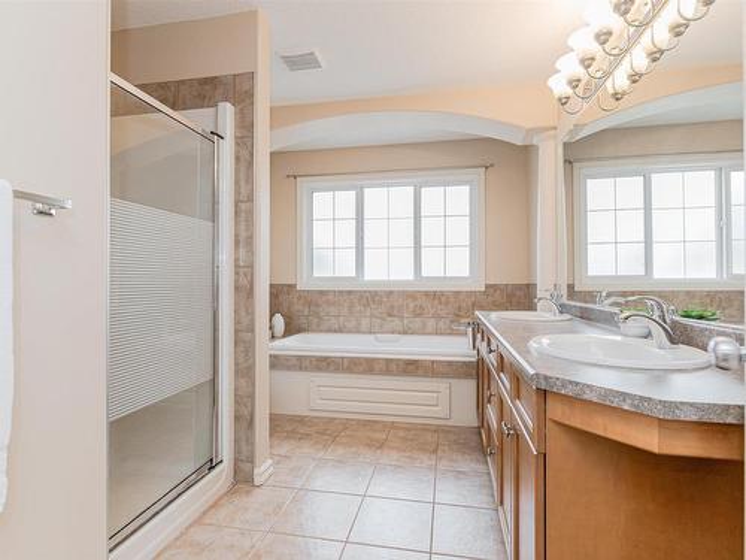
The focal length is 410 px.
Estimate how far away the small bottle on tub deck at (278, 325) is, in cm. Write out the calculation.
Opposite edges: (277, 312), (277, 338)
Real size ≈ 25.9 cm
Size in the image = 338 - 312 = 26 px
Depth = focal length × real size / size in the image = 410 × 25.9 / 26 = 408.4 cm
